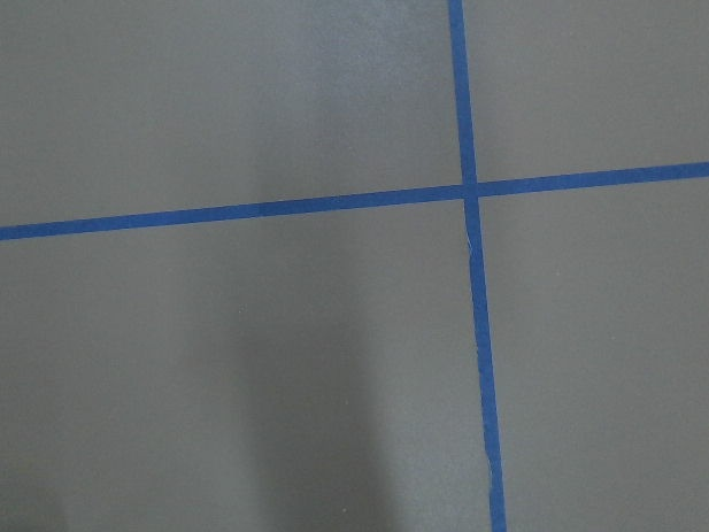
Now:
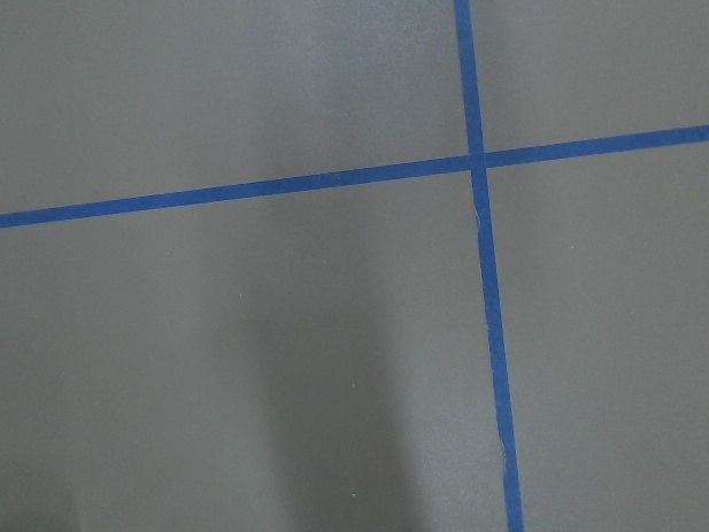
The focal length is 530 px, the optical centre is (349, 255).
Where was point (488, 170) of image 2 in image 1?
[481, 199]
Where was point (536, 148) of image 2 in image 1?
[525, 180]
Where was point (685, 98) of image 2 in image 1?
[663, 138]
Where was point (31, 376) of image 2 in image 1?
[28, 387]
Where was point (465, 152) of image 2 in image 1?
[459, 181]
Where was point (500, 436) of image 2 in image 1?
[487, 453]
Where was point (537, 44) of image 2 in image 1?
[527, 83]
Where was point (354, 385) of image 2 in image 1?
[348, 402]
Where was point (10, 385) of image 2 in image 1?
[7, 396]
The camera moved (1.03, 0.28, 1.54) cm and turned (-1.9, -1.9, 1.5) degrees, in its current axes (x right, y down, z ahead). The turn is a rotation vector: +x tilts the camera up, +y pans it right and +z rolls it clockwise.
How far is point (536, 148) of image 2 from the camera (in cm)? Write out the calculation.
Same point in image 1: (525, 180)
Lens distortion: small
Corrected for the turn = (525, 180) rotated by (1.9, 1.9, -1.5) degrees = (543, 156)
Disparity in y = 156 - 148 = 8 px, too small to triangulate
Depth by eye ≈ 34.8 cm
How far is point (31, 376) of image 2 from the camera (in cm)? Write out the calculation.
Same point in image 1: (28, 387)
Lens distortion: small
Corrected for the turn = (28, 387) rotated by (1.9, 1.9, -1.5) degrees = (57, 374)
Disparity in x = 57 - 31 = 26 px
Pixels from centre = 57 - 349 = -292 px
Depth = (focal length × move right - pixels from centre × move ahead) / disparity = (530 × 1.03 - (-292) × 1.54) / 26 = (545.9 - (-449.68)) / 26 = 995.58 / 26 = 38.3 cm
